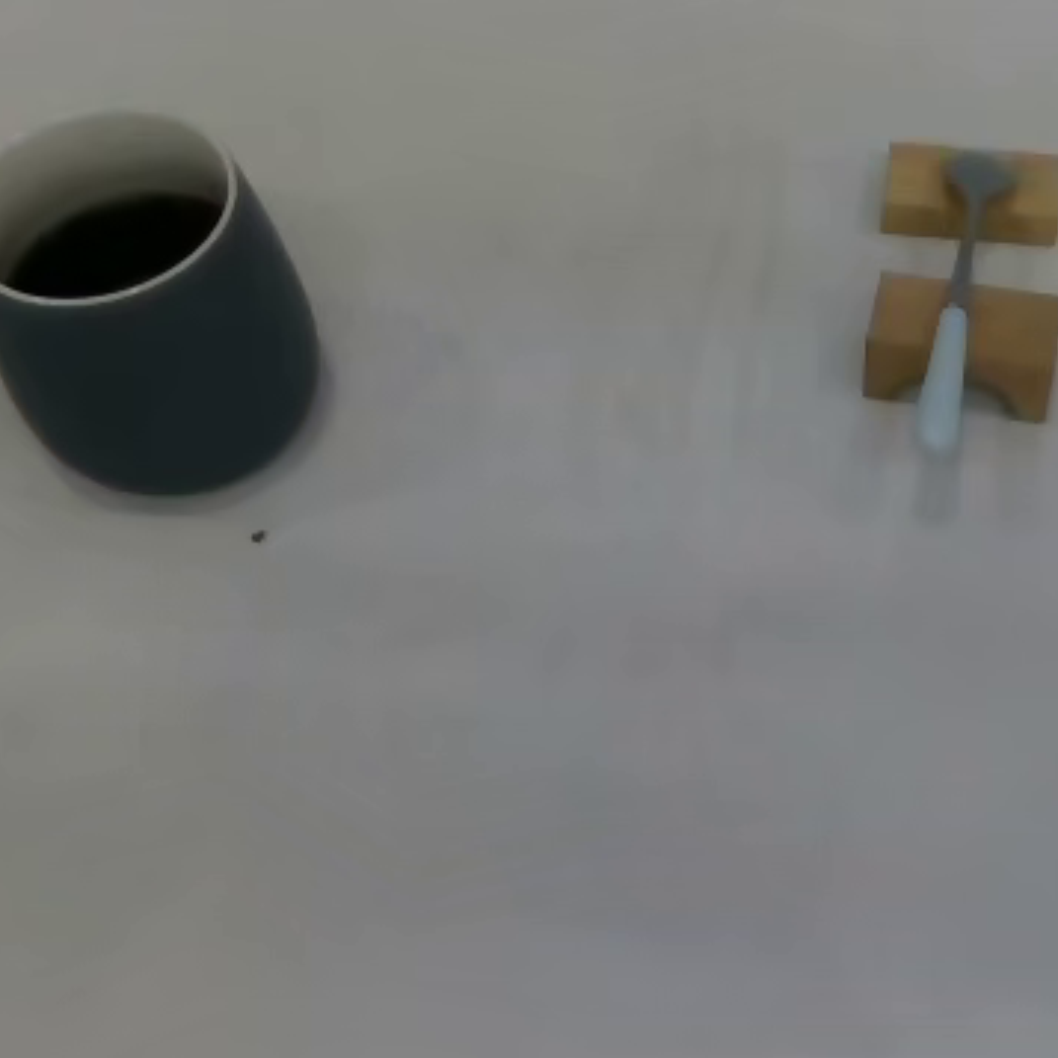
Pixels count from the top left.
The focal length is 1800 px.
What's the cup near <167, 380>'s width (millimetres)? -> 87
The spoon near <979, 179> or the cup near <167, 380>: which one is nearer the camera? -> cup
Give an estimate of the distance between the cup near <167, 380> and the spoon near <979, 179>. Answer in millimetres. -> 280
